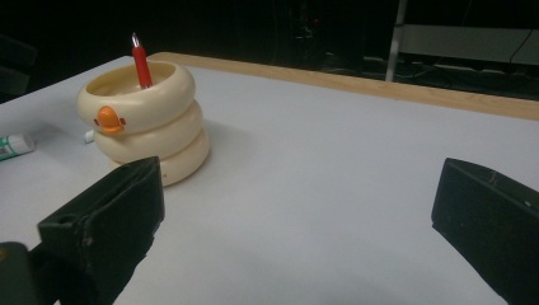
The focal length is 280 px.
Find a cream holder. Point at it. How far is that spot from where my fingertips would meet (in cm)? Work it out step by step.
Where the fingertips would meet: pixel (290, 173), depth ≈ 11.2 cm
Cream holder: pixel (146, 121), depth ≈ 22.4 cm
Ahead = object depth - fingertip depth = 22.4 - 11.2 = 11.2 cm
Right of the fingertips ≈ -10.8 cm
Down from the fingertips ≈ -3.4 cm
Distance = √(ahead² + right² + down²) = √(11.2² + (-10.8)² + (-3.4)²) = 15.9 cm
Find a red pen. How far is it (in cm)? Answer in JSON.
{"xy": [139, 54], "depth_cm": 26.7}
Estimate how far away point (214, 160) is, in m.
0.301
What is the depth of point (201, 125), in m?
0.278
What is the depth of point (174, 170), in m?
0.259
